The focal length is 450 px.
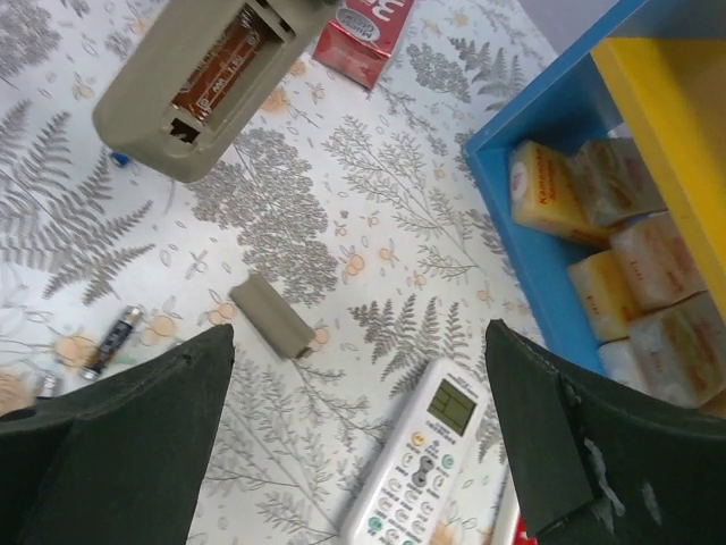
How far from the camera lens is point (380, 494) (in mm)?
254

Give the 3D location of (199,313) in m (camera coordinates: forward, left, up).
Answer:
(0.263, 0.097, -0.022)

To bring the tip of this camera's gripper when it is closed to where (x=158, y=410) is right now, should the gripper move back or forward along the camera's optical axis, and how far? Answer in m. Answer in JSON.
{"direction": "back", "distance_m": 0.055}

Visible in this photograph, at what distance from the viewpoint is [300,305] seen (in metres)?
0.290

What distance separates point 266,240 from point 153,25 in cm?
15.7

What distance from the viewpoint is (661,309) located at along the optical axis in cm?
34.9

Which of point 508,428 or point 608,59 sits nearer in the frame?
point 508,428

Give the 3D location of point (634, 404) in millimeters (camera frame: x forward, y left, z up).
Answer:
(82, -50, -24)

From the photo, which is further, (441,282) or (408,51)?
(408,51)

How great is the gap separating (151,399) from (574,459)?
0.086 meters

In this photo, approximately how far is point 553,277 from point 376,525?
243mm

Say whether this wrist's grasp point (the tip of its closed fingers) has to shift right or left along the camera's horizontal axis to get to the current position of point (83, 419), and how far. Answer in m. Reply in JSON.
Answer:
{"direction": "left", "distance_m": 0.044}

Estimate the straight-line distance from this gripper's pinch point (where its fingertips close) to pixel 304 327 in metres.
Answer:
0.136

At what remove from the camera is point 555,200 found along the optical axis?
36.1 cm

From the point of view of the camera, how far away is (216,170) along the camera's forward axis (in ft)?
0.962

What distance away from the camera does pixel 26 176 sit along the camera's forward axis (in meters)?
0.246

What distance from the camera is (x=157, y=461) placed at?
0.308 feet

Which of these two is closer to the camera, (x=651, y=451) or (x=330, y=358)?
(x=651, y=451)

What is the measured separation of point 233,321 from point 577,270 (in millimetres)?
281

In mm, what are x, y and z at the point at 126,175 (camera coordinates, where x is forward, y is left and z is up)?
(268, 144, 62)

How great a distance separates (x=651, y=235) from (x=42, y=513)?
1.343 feet

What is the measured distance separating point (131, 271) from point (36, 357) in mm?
62

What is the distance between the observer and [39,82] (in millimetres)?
263

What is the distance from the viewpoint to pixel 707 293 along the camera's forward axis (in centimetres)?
36.2

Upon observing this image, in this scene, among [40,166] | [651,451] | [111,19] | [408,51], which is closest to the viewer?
[651,451]

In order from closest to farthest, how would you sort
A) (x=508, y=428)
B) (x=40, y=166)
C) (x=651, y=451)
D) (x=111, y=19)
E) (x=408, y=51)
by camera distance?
(x=651, y=451)
(x=508, y=428)
(x=40, y=166)
(x=111, y=19)
(x=408, y=51)

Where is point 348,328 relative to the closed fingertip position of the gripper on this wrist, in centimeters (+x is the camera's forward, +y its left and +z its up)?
(15.0, 0.8, -1.5)
